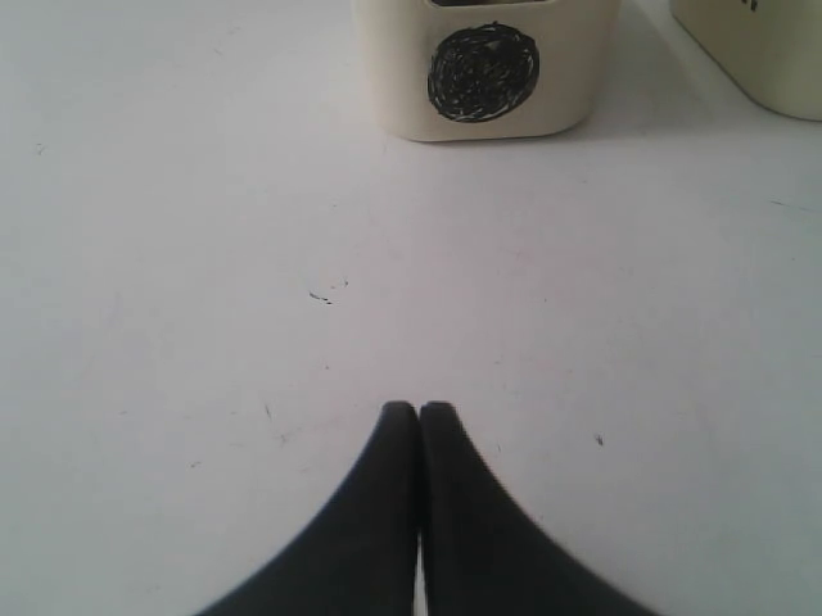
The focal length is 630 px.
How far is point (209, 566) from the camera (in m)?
0.225
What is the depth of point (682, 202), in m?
0.371
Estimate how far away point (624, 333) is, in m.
0.299
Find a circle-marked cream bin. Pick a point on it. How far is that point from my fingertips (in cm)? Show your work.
Where the fingertips would meet: at (417, 447), depth ≈ 12.0 cm
Circle-marked cream bin: at (478, 71), depth ≈ 38.3 cm
Ahead = object depth - fingertip depth = 38.3 - 12.0 = 26.3 cm
Right of the fingertips ≈ 4.0 cm
Down from the fingertips ≈ -15.8 cm
Distance = √(ahead² + right² + down²) = √(26.3² + 4.0² + (-15.8)²) = 30.9 cm
